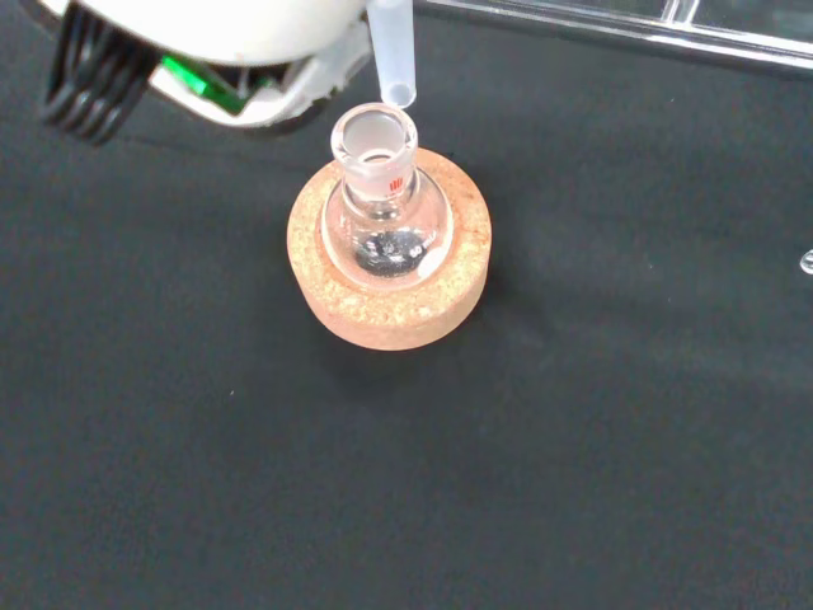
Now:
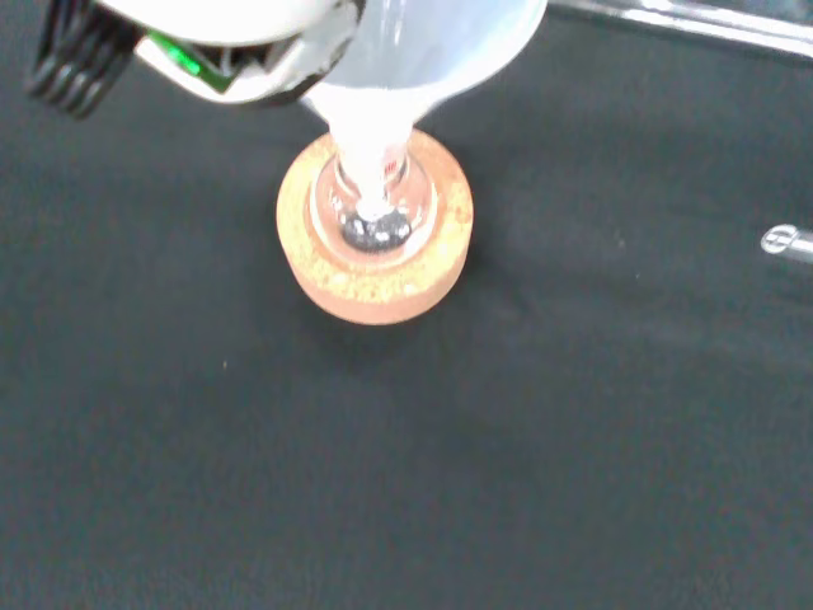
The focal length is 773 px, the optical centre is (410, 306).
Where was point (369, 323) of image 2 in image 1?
[382, 348]
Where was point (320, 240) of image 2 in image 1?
[332, 262]
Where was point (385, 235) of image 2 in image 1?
[399, 257]
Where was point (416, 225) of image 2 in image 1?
[429, 245]
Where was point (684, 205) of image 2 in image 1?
[715, 226]
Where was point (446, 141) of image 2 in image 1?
[464, 163]
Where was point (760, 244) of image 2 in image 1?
[799, 266]
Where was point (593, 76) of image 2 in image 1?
[617, 98]
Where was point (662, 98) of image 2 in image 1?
[689, 119]
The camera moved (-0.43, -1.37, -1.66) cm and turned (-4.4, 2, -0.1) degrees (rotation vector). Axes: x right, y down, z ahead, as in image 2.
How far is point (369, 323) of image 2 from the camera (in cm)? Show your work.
Same point in image 1: (382, 348)
Lens distortion: small
With the camera's turn undone = (382, 348) rotated by (4.4, -2, 0.1) degrees = (355, 289)
Parallax in y = 289 - 323 = -34 px
Pixels from centre = 289 - 306 = -17 px
Depth = (focal length * move down - pixels from centre * move ahead) / parallax = (773 * (-1.37) - (-17) * (-1.66)) / (-34) = (-1059.01 - 28.22) / (-34) = -1087.23 / (-34) = 32.0 cm
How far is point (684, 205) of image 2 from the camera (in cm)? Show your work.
Same point in image 1: (715, 226)
Lens distortion: small
With the camera's turn undone = (715, 226) rotated by (4.4, -2, 0.1) degrees = (688, 167)
Parallax in y = 167 - 205 = -38 px
Pixels from centre = 167 - 306 = -139 px
Depth = (focal length * move down - pixels from centre * move ahead) / parallax = (773 * (-1.37) - (-139) * (-1.66)) / (-38) = (-1059.01 - 230.74) / (-38) = -1289.75 / (-38) = 33.9 cm
